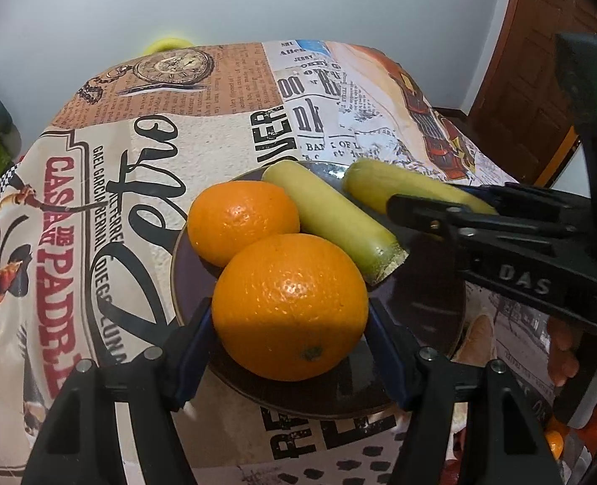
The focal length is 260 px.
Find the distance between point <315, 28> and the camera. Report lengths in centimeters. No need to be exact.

approximately 89 centimeters

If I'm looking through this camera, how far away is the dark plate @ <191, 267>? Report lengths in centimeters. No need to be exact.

approximately 14 centimeters

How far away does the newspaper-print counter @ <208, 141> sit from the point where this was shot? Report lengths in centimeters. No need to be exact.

approximately 24 centimeters

